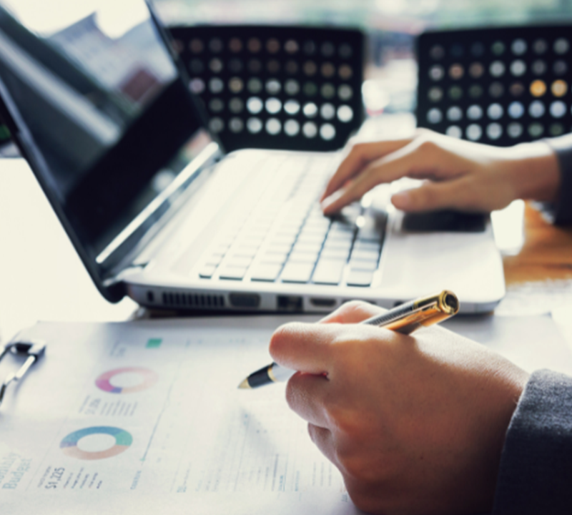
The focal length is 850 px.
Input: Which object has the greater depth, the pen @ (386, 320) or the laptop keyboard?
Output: The laptop keyboard.
